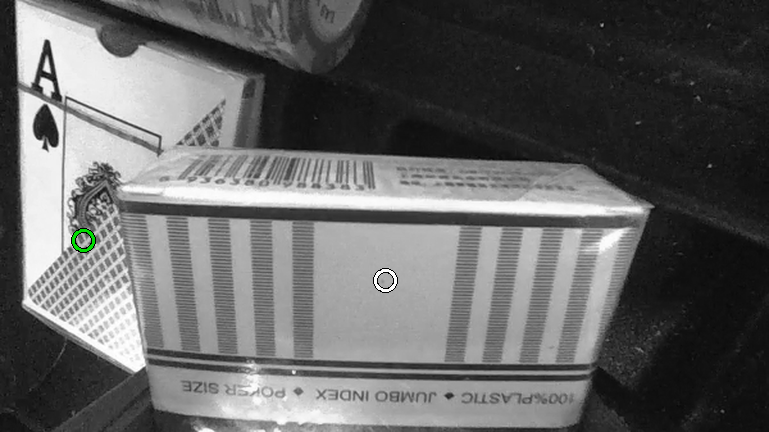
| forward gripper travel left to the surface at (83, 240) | 3.9 centimetres. |
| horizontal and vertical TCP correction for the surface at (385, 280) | 0.3 centimetres to the right; 3.4 centimetres up. |
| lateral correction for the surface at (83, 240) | 7.3 centimetres to the left. |
